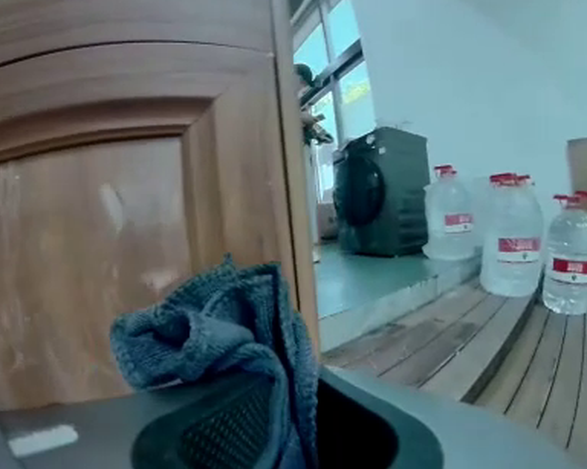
Operator: Calculate the distance from the wooden slat platform at (494, 330) to the point at (364, 254). Answer in meters. Tell me briefly.
Robot: Just about 1.13 meters.
Operator: In terms of depth, which comes first from the camera: the point at (347, 97) or the wooden slat platform at (494, 330)? Tell me briefly.
Robot: Going with the wooden slat platform at (494, 330).
Operator: Now find how far the point at (470, 80) is from the point at (477, 95). Answer in meters. Tell me briefly.
Robot: roughly 0.16 meters
Operator: How much greater is the camera distance to the point at (430, 74) than to the point at (491, 171)? Answer in meters. Tell me briefly.
Robot: 0.29 meters, approximately.
Operator: hey which is further back, the point at (477, 95) or the point at (439, 155)
Tell me briefly.
Robot: the point at (439, 155)
Operator: What depth would a depth sensor at the camera report for the point at (364, 254)? Answer in meters. Tell me briefly.
Robot: Around 1.64 meters.
Operator: what depth is the point at (470, 80) at
Answer in meters. Answer in a sentence.
Robot: The depth is 1.46 meters.
